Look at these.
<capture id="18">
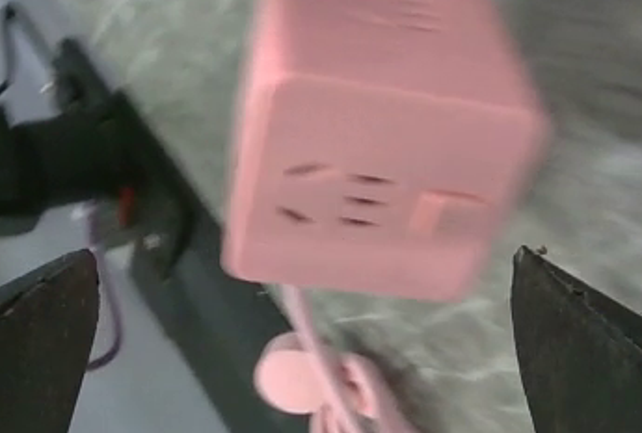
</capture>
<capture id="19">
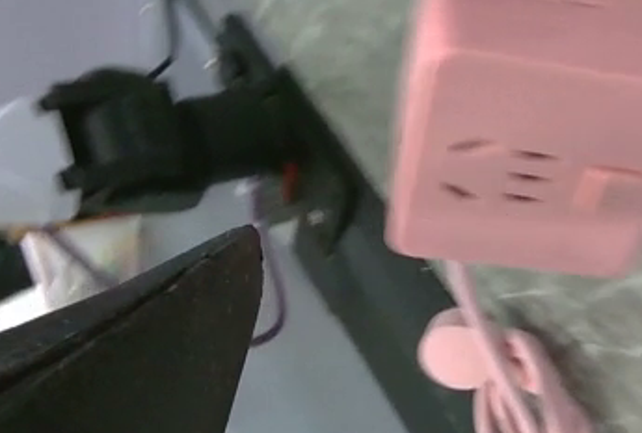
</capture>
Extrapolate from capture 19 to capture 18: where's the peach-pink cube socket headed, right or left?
left

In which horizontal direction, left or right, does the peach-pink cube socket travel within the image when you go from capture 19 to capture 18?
left

